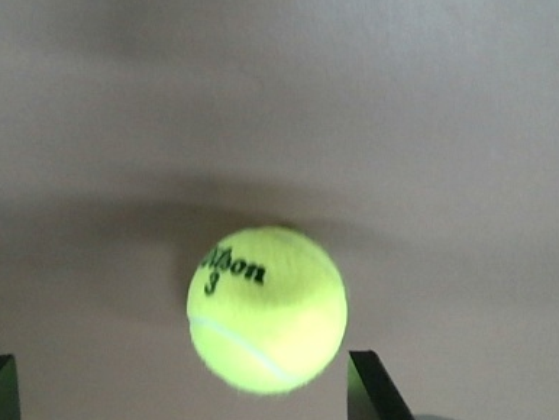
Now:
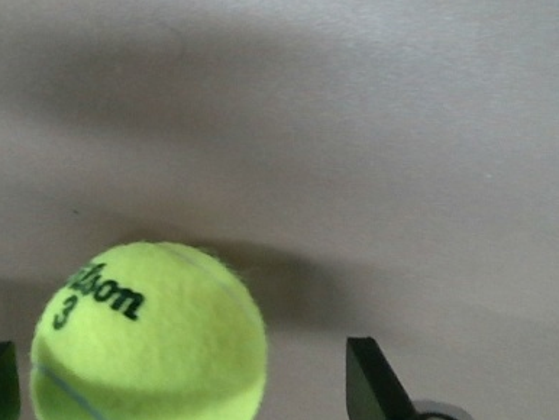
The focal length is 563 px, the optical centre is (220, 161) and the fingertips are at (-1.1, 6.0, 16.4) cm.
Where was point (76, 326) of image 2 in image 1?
[221, 292]
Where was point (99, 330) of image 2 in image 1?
[238, 294]
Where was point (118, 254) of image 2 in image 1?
[239, 239]
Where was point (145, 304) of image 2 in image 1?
[267, 274]
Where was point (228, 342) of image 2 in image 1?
[323, 293]
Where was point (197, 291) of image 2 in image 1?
[299, 261]
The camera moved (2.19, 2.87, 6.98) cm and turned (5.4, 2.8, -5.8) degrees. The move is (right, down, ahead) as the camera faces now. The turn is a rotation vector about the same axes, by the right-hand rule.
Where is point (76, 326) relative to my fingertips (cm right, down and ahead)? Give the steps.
In image 1: (221, 292)
Lens distortion: small
With the camera's turn undone = (221, 292) rotated by (-5.4, -2.8, 5.8) degrees = (177, 348)
Shift in x = 177 - 76 = 101 px
Pixels from centre = 177 - 220 = -43 px
Depth = (focal length * move right - pixels from centre * move ahead) / shift = (563 * 2.19 - (-43) * 6.98) / 101 = (1232.97 - (-300.14)) / 101 = 1533.11 / 101 = 15.2 cm
Right of the camera = (x - centre x) * depth / focal length = (76 - 220) * 15.2 / 563 = -3.9 cm
Down from the camera = (y - centre y) * depth / focal length = (326 - 161) * 15.2 / 563 = 4.5 cm
Offset = (right, down, depth) - fingertips = (-3.9, 4.5, 15.2) - (-1.1, 6.0, 16.4) = (-2.8, -1.5, -1.2) cm
Between the fingers? maybe
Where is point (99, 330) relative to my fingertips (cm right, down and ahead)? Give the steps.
In image 1: (238, 294)
Lens distortion: small
With the camera's turn undone = (238, 294) rotated by (-5.4, -2.8, 5.8) degrees = (194, 351)
Shift in x = 194 - 99 = 95 px
Pixels from centre = 194 - 220 = -26 px
Depth = (focal length * move right - pixels from centre * move ahead) / shift = (563 * 2.19 - (-26) * 6.98) / 95 = (1232.97 - (-181.48)) / 95 = 1414.45 / 95 = 14.9 cm
Right of the camera = (x - centre x) * depth / focal length = (99 - 220) * 14.9 / 563 = -3.2 cm
Down from the camera = (y - centre y) * depth / focal length = (330 - 161) * 14.9 / 563 = 4.5 cm
Offset = (right, down, depth) - fingertips = (-3.2, 4.5, 14.9) - (-1.1, 6.0, 16.4) = (-2.1, -1.5, -1.5) cm
Between the fingers? maybe
